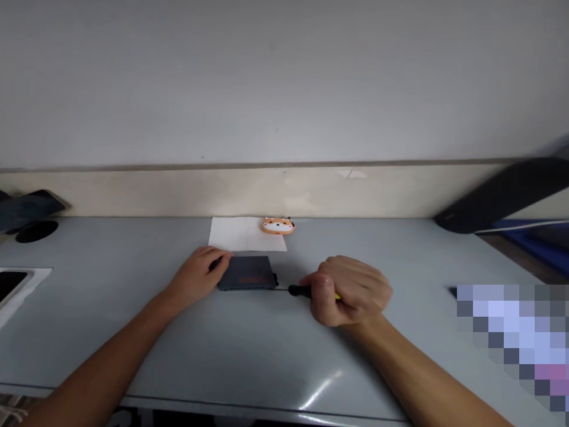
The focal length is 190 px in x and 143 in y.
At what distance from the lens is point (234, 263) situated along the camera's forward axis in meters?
0.331

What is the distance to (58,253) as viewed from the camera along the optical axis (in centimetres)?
27.9

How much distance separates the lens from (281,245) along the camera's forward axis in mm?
421

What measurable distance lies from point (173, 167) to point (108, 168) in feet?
0.471

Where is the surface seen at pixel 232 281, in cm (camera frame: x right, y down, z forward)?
(-8.9, 15.5, 31.3)

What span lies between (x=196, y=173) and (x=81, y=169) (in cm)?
25.4

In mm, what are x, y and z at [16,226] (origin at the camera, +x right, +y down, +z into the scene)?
(-562, 40, 235)

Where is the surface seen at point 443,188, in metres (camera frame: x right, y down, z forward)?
(0.303, -0.070, 0.507)

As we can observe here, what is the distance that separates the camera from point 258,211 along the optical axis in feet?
1.501

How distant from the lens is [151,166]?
12.36 inches

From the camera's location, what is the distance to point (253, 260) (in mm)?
346

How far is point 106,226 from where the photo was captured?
35.7 cm

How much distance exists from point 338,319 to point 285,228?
243 mm

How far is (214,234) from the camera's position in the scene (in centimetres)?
40.6

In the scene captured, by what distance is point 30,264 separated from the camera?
244mm

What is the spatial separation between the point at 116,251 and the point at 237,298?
0.294 m
